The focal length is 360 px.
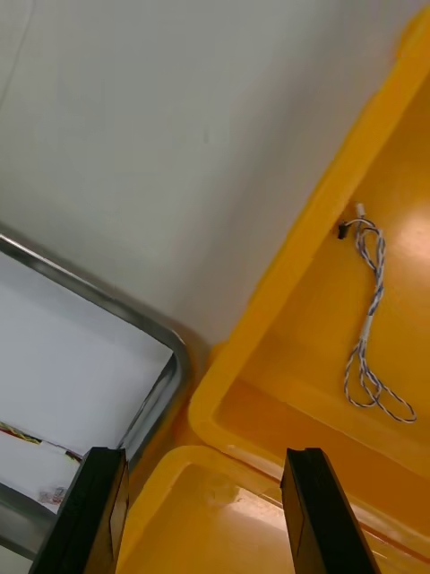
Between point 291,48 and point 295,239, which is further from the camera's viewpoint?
point 291,48

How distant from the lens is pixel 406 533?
0.749ft

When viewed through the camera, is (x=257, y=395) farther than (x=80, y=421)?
No

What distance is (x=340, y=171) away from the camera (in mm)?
179

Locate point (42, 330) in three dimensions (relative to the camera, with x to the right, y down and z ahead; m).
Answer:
(-0.134, 0.035, 0.285)

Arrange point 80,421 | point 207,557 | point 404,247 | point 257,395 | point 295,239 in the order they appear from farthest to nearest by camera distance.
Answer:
1. point 207,557
2. point 80,421
3. point 257,395
4. point 404,247
5. point 295,239

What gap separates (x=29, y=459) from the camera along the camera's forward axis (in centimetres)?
31.9

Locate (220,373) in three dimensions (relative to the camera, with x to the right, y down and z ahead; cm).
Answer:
(0.8, 5.2, 21.1)

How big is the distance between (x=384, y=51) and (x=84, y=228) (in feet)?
0.765

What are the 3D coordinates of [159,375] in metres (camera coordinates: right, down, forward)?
(-0.038, 0.071, 0.285)

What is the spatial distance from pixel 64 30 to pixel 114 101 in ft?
0.178

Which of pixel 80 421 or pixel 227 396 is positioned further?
pixel 80 421

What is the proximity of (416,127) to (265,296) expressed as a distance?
0.506 feet

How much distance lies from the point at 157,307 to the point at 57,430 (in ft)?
0.485

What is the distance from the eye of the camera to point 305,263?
19.2 cm

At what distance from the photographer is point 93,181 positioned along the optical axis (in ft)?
0.838

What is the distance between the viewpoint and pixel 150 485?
0.771ft

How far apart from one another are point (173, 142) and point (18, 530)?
356 millimetres

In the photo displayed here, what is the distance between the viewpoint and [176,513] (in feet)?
1.049

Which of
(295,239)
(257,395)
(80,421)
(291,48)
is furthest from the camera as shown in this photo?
(80,421)

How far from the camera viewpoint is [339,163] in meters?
0.178

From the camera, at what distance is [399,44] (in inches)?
8.62

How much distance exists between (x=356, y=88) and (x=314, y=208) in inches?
4.14
